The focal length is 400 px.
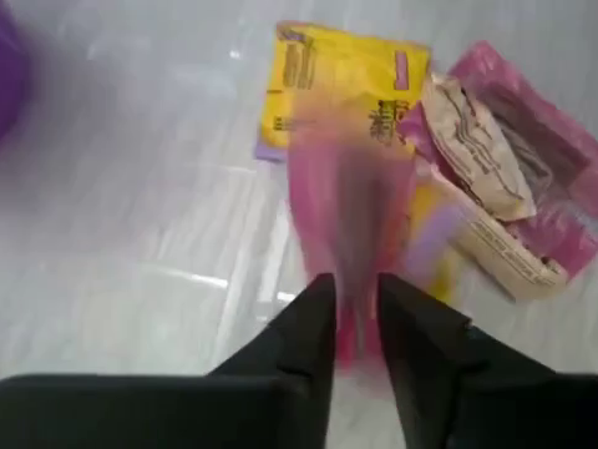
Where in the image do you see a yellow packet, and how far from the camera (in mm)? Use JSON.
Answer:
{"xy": [329, 92], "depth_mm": 201}

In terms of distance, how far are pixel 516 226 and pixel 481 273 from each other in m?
0.027

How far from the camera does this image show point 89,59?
225 millimetres

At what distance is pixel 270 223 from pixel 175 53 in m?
0.108

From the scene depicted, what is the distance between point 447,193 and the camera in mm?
178

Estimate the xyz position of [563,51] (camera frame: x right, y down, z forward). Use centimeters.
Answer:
(13.6, -8.9, 19.9)

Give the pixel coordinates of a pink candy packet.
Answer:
[348,212]

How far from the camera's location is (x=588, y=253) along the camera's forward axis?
0.181 metres

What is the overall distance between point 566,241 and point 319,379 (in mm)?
168

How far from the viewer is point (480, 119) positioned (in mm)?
185

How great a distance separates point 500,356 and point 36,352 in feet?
0.713

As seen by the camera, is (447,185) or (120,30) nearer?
(447,185)

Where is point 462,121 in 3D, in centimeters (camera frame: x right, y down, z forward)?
(7.6, -4.8, 18.3)

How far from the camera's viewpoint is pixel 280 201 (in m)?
0.202

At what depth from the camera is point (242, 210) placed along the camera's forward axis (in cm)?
20.3

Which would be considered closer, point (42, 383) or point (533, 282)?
point (42, 383)

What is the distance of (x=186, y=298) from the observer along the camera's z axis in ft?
0.654

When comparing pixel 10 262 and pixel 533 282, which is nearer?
pixel 533 282

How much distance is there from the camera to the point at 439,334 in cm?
6.9
